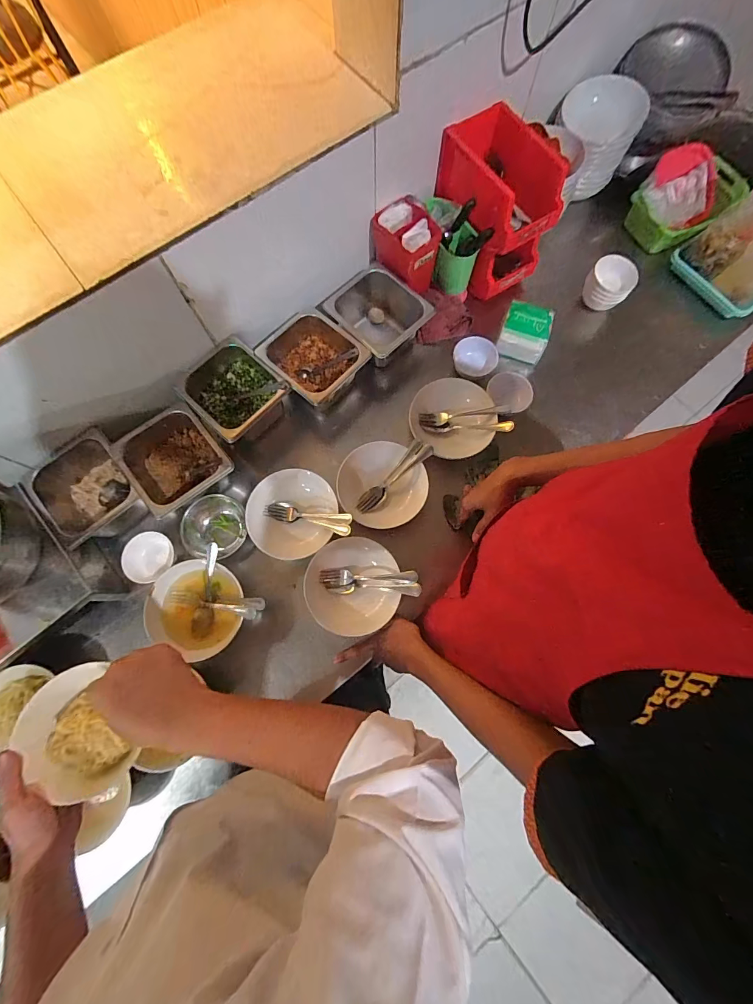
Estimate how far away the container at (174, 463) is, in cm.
72.7
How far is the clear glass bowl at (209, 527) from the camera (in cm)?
72.6
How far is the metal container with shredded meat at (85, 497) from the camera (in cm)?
72.2
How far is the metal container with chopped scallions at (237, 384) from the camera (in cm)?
75.5
